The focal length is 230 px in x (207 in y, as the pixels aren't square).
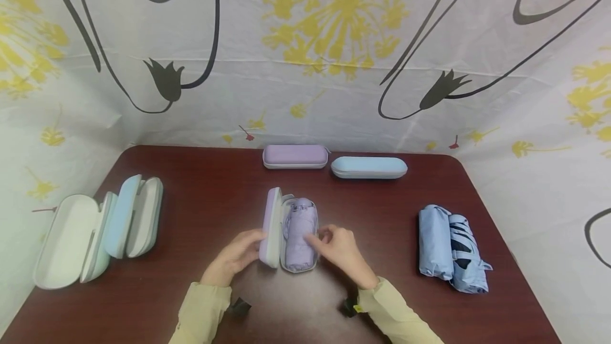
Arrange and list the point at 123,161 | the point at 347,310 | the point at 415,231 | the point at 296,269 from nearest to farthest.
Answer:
the point at 347,310, the point at 296,269, the point at 415,231, the point at 123,161

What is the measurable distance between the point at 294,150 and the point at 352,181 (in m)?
0.182

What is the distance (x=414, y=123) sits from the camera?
600mm

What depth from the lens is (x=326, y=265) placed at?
0.491m

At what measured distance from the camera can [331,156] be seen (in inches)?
27.15

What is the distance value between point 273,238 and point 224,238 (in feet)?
0.409

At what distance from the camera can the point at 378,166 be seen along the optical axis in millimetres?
597

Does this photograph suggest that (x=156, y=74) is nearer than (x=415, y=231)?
Yes

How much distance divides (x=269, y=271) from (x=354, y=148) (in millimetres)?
442

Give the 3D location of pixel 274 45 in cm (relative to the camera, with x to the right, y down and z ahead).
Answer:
(-4.7, -26.0, 42.5)

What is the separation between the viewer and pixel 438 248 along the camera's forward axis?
0.472 m

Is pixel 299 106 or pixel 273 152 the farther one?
pixel 273 152

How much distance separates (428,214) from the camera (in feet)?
1.751

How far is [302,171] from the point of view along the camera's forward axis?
0.644m

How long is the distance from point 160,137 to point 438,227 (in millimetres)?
752

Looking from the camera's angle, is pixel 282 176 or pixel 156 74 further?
pixel 282 176

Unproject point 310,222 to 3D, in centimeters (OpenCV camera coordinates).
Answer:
(2.3, 12.3, 49.5)

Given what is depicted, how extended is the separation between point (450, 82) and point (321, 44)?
298 millimetres

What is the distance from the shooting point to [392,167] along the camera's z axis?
604 millimetres

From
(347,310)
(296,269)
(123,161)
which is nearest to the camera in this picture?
(347,310)

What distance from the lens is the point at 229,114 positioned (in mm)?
563

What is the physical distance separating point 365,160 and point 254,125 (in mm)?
311

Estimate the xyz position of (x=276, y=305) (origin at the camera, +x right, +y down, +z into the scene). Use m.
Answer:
(-0.046, 0.285, 0.437)
